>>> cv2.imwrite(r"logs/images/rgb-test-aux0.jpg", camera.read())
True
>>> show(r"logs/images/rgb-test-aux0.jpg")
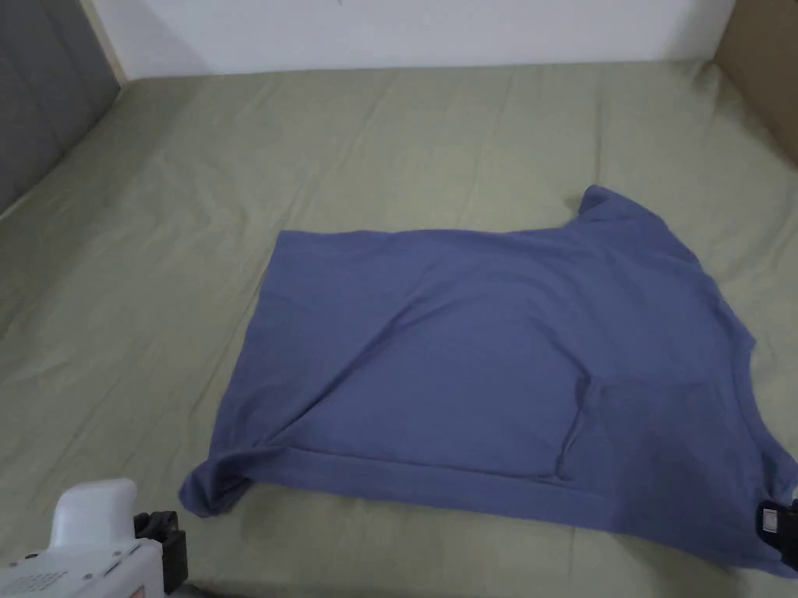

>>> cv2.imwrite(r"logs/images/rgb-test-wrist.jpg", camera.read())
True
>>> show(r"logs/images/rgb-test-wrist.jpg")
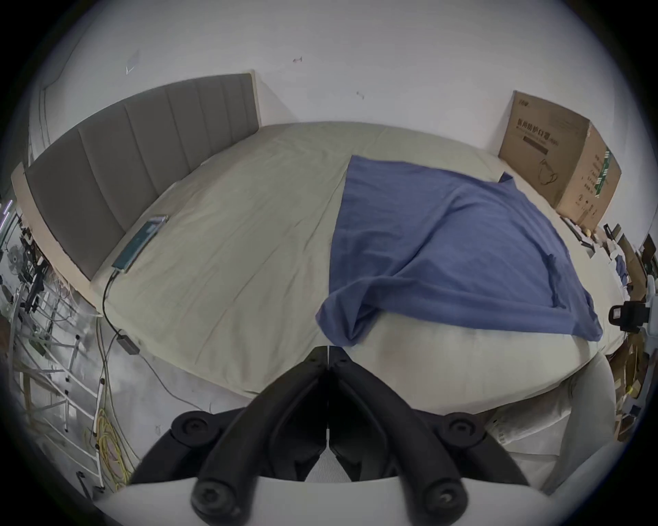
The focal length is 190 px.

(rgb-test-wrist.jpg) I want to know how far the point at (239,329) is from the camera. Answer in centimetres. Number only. 18.0
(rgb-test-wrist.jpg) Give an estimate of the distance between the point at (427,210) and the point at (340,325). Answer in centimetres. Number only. 27.0
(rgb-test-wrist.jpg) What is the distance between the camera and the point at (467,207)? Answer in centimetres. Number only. 33.5
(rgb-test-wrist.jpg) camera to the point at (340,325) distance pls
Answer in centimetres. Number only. 17.4
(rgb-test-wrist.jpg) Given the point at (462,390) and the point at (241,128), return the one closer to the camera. point at (462,390)
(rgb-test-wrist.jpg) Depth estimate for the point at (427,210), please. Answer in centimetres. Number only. 31.8
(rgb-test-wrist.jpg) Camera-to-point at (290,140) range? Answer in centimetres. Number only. 61.5
